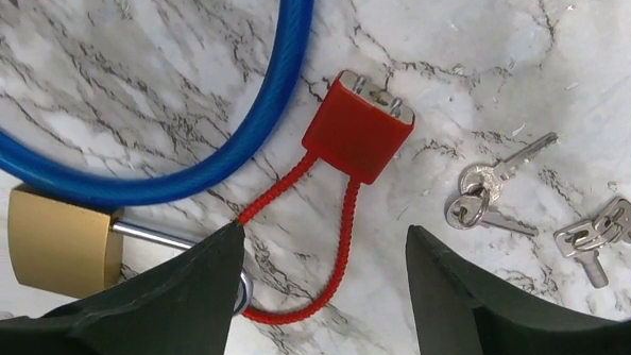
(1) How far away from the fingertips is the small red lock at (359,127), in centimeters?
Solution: About 4.2 cm
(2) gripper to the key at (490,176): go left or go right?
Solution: Right
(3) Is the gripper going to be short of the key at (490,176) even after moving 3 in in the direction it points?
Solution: No
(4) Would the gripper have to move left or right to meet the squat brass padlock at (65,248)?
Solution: Left
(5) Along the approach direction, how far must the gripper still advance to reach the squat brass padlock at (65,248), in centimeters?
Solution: About 1.9 cm
